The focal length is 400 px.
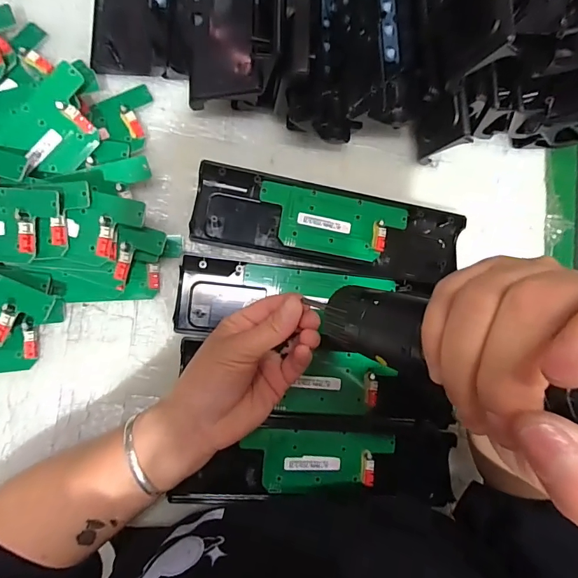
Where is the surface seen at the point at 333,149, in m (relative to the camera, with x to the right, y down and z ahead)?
(0.043, -0.134, 0.389)

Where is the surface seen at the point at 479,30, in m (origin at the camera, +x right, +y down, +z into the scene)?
(0.135, -0.184, 0.287)

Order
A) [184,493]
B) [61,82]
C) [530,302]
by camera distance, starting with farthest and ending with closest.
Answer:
[184,493], [61,82], [530,302]

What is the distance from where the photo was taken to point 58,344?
336 millimetres

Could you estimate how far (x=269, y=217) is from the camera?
368mm

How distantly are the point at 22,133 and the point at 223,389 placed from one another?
0.255 m

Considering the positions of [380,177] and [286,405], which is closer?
[286,405]

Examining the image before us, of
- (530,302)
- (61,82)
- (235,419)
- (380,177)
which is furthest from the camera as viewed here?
(380,177)

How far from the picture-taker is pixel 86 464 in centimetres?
27.4

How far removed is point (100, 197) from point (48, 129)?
76 mm

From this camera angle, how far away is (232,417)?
0.889ft

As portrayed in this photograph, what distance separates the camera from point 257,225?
36.7 centimetres

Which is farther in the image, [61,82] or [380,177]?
[380,177]

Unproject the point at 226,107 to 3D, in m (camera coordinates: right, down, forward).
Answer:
(-0.057, -0.165, 0.369)

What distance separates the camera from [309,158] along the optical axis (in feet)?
1.249

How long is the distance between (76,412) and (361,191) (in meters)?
0.318

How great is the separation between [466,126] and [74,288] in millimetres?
350

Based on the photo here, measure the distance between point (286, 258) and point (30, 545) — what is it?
0.281 meters

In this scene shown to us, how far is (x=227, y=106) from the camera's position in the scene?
1.208 feet

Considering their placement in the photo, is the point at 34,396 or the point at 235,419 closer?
the point at 235,419

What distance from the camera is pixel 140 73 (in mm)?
358

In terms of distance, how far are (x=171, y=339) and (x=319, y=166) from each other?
0.685 feet

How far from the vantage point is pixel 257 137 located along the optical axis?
0.375m
